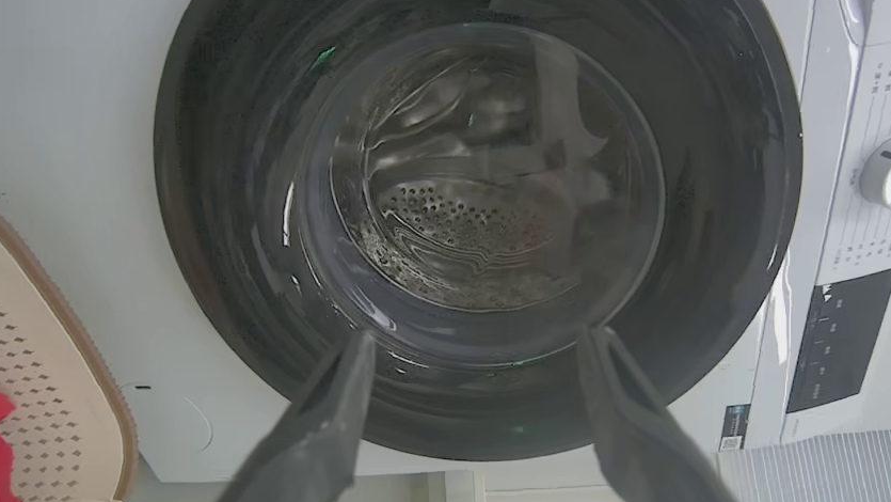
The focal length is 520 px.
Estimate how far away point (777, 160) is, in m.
0.370
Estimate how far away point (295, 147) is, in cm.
42.5
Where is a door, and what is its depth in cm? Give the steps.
Pixel: (234, 155)
Endpoints: (159, 201), (783, 201)
Size in the image = 783 - 159 = 624 px
Actual size ≈ 48.1 cm
Distance from the camera = focal length × actual size / size in the image = 520 × 48.1 / 624 = 40.1 cm
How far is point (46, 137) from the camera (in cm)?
41.8
